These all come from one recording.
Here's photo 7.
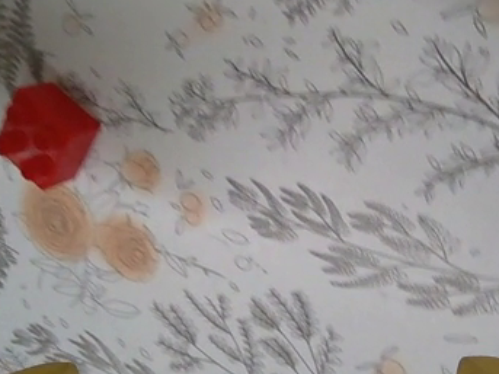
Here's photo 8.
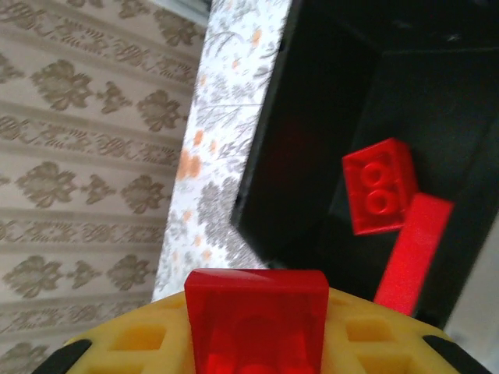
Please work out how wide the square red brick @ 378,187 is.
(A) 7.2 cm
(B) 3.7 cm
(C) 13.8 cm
B

